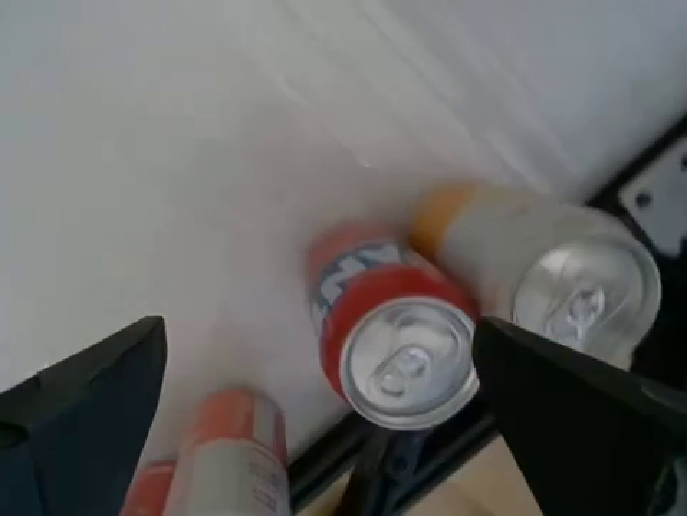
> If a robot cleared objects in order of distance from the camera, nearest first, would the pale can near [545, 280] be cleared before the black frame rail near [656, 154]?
yes
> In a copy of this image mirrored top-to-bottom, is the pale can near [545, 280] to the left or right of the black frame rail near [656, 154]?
left
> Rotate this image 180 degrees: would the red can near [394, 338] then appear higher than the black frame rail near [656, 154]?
yes
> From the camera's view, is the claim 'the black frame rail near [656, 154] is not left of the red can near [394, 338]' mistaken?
no
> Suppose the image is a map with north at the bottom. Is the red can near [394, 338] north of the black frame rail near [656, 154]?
yes
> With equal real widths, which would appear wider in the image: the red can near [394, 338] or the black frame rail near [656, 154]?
the red can
